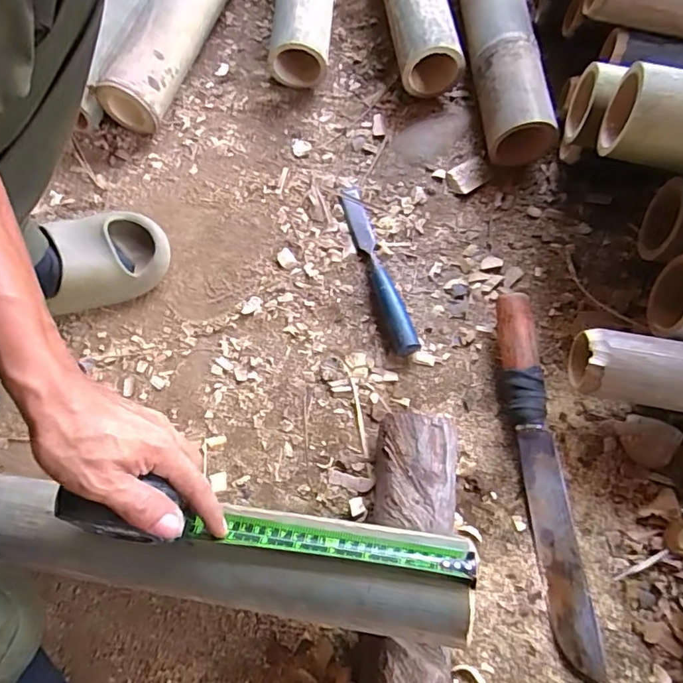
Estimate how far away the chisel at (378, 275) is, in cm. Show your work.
Edges: (342, 190), (410, 354)
Real size ≈ 20.1 cm
Size in the image = √((410 - 342)² + (354 - 190)²) = 178 px
Focal length ≈ 520 px
Distance = focal length × real size / size in the image = 520 × 20.1 / 178 = 58.7 cm
